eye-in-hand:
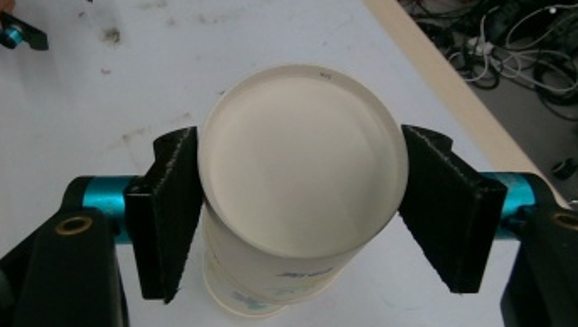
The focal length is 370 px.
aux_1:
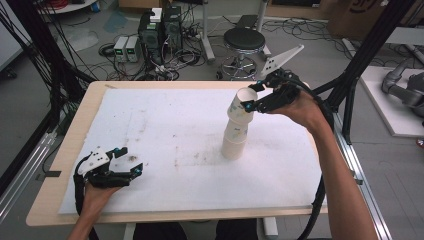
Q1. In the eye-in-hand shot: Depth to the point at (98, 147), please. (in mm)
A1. 365 mm

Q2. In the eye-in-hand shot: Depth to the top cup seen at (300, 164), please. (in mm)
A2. 101 mm

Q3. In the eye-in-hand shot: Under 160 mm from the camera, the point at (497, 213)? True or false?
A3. true

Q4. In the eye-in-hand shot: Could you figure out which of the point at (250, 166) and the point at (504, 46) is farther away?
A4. the point at (504, 46)

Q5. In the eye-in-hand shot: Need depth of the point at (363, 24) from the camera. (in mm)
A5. 508 mm

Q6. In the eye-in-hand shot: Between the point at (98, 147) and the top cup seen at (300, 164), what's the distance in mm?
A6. 331 mm

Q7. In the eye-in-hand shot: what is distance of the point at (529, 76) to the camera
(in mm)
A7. 1454 mm

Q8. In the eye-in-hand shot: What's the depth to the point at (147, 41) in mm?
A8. 437 mm

